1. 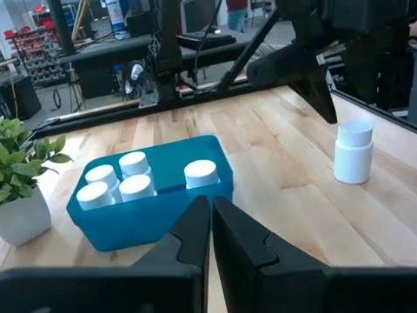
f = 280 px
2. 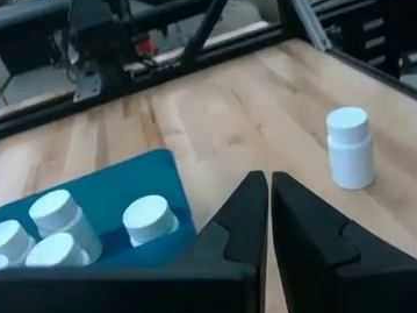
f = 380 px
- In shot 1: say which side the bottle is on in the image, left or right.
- right
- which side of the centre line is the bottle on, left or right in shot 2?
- right
